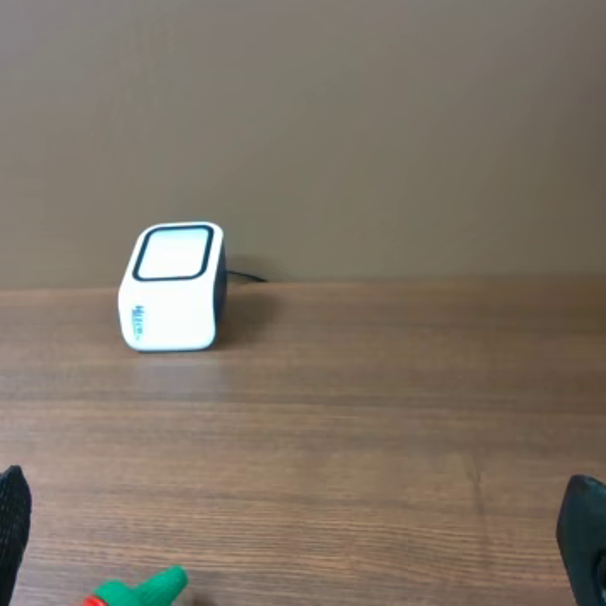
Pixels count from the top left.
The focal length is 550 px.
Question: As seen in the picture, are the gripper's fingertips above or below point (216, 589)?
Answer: above

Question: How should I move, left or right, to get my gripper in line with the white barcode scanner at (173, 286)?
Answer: left

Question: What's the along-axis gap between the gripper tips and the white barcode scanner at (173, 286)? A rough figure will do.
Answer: approx. 0.39 m

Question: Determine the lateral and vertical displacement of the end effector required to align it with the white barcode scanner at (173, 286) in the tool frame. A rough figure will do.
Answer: left 0.11 m and down 0.13 m

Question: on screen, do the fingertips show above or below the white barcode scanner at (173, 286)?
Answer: below

